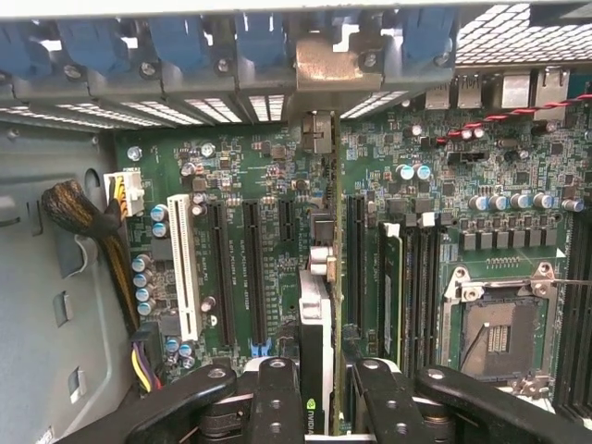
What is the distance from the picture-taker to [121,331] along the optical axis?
0.217 m

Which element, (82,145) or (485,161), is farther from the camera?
(485,161)

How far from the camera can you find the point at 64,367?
6.39 inches

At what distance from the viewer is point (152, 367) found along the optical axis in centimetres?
20.8

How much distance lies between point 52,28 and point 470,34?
0.131 metres

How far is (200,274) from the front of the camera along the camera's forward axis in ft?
0.730

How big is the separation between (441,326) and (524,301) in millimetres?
56

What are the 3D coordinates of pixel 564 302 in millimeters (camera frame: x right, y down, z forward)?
(178, 51, 238)

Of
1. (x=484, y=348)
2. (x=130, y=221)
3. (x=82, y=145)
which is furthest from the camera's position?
(x=484, y=348)

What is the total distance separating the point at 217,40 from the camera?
9.7 centimetres

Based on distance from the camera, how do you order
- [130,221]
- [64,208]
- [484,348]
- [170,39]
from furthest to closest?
[484,348] > [130,221] > [64,208] > [170,39]

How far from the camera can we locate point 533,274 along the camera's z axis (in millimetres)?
233

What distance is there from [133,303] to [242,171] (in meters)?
0.104

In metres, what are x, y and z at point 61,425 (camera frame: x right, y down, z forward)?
(-0.102, 0.088, 0.158)

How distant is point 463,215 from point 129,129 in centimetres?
20.3

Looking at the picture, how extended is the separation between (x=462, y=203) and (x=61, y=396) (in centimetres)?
23.3

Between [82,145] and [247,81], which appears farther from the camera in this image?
[82,145]

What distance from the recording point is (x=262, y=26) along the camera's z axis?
87mm

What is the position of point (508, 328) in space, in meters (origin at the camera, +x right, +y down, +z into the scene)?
(0.141, 0.068, 0.239)

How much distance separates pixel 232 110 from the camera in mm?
146

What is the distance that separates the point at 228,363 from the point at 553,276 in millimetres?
218

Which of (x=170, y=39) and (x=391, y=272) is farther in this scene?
(x=391, y=272)

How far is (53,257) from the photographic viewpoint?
158 mm
